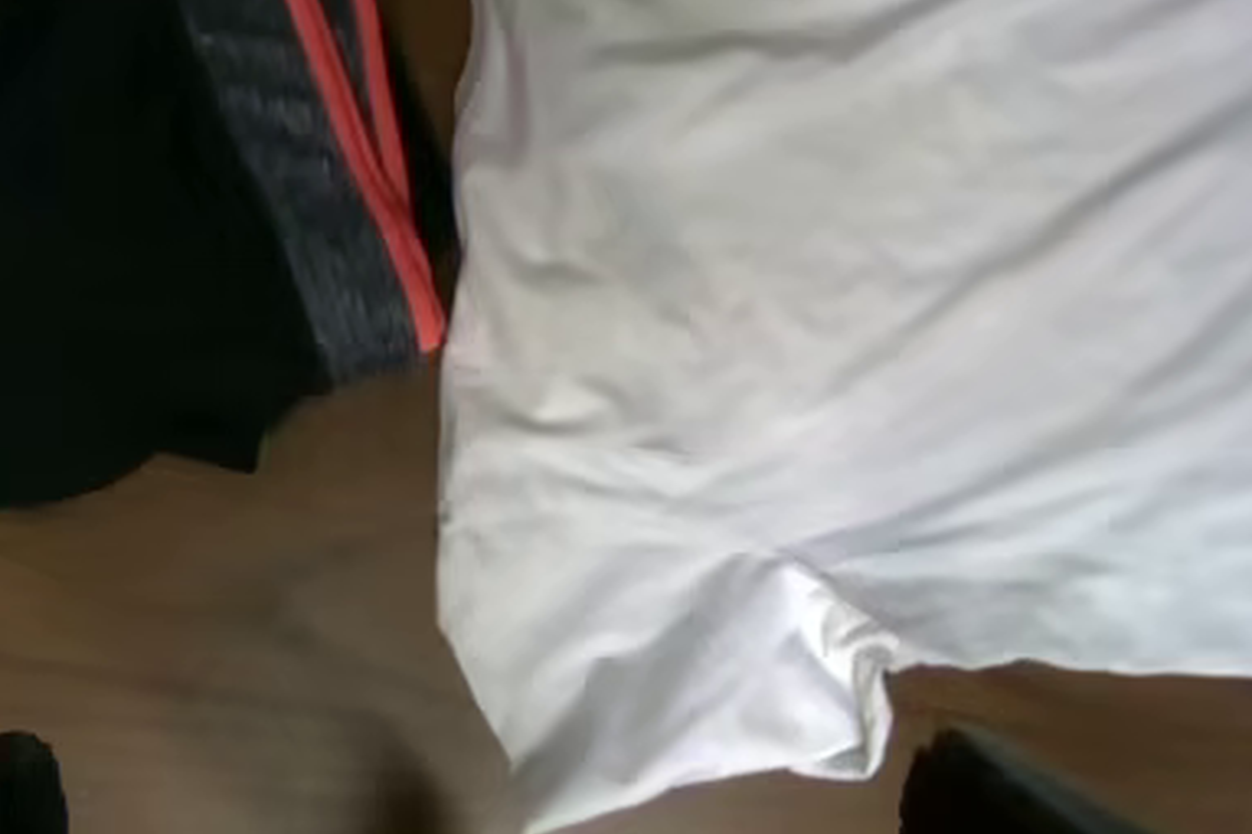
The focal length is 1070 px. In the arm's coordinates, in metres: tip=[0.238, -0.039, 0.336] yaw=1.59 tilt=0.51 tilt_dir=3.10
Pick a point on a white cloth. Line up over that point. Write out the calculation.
White cloth: at (985, 358)
Going straight down, the gripper lands at: (453, 534)
Gap right in the image ≈ 0.226 m
Gap up in the image ≈ 0.077 m
Image right, in the arm's axes = (cos(yaw), sin(yaw)) = (cos(1.59), sin(1.59)) = (-0.019, 1.000)
Image up, in the arm's axes = (-sin(yaw), cos(yaw)) = (-1.000, -0.019)
Move = gap right · image right + gap up · image up = 0.226 · (-0.019, 1.000) + 0.077 · (-1.000, -0.019) = (-0.081, 0.225) m
New position = tip + move = (0.238, -0.039) + (-0.081, 0.225) = (0.157, 0.186) m
Length of the move = √((-0.081)² + 0.225²) = 0.239 m
Lined up before moving (within 0.02 m)? 0.239 ≥ 0.02, so no
